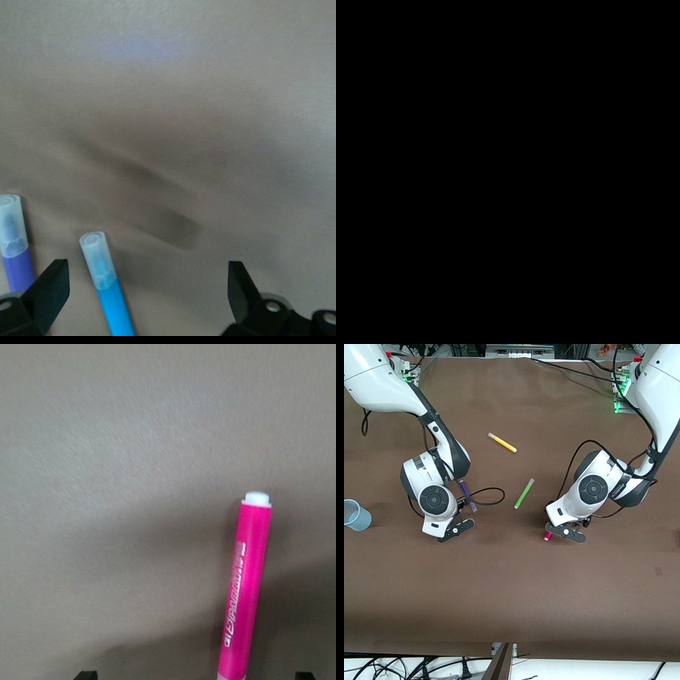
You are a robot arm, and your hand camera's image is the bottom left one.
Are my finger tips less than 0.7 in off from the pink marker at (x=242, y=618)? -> nope
